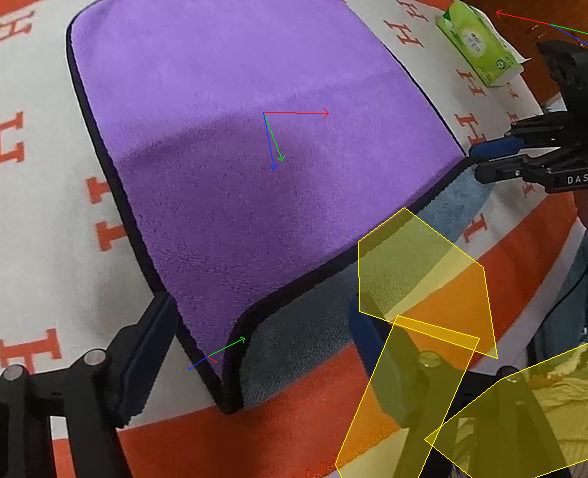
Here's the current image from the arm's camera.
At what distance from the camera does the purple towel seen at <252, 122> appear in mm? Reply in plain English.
The depth is 185 mm.
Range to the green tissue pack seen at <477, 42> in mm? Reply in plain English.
Roughly 320 mm from the viewpoint.
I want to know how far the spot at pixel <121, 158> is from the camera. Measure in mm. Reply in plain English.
I'd estimate 149 mm.
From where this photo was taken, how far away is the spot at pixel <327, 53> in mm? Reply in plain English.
The spot at pixel <327, 53> sits about 230 mm away.
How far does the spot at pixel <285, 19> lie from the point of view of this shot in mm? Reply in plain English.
It's about 226 mm away.
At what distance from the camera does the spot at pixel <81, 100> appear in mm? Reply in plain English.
147 mm, roughly.
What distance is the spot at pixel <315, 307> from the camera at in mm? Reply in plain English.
Approximately 155 mm.
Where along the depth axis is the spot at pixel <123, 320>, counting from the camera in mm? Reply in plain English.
Close to 135 mm.
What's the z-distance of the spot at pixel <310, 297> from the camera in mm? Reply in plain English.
The spot at pixel <310, 297> sits about 156 mm away.
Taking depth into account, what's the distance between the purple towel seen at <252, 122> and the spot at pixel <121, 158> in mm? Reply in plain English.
Around 86 mm.
